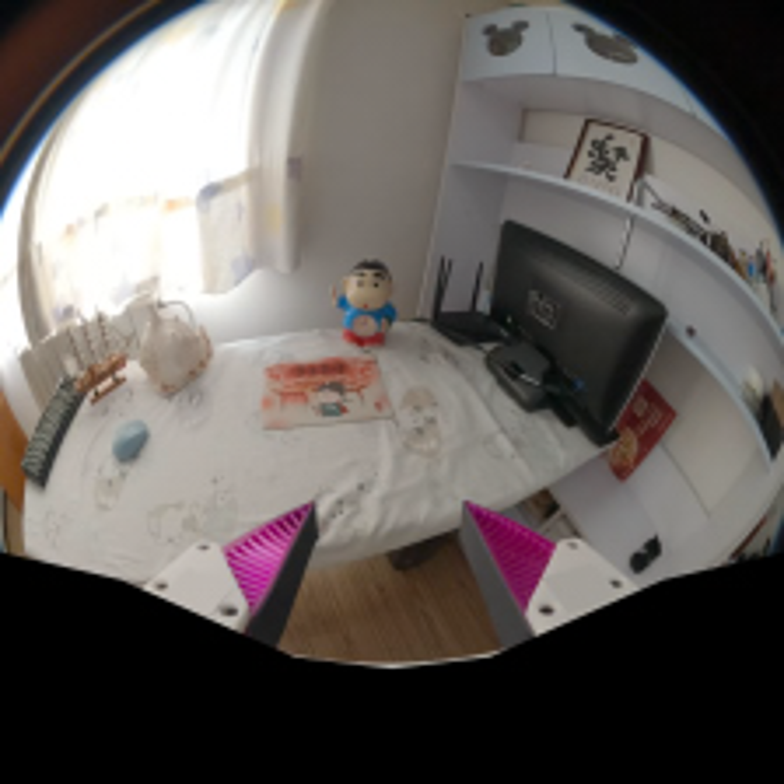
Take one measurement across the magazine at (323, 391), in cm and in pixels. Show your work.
Actual size ≈ 25.5 cm
Edges: (265, 397), (383, 386)
Size in the image = √((383 - 265)² + (397 - 386)²) = 119 px
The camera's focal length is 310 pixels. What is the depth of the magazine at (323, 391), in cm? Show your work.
Depth = focal length · actual size / size in the image = 310 · 25.5 / 119 = 66.4 cm
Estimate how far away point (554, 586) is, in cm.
7.1
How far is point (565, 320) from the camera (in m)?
0.574
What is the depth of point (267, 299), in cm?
91.4
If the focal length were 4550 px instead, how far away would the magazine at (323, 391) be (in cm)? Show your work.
Depth = focal length · actual size / size in the image = 4550 · 25.5 / 119 = 975.0 cm
